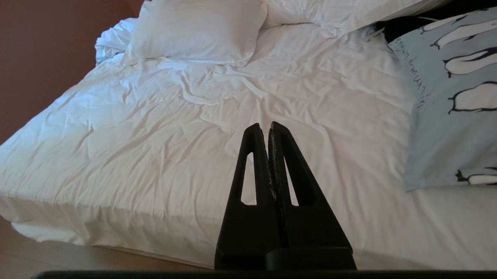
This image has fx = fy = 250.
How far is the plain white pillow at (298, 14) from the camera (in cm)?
118.2
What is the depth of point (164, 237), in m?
0.655
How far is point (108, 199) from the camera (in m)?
0.690
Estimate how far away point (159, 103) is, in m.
0.975
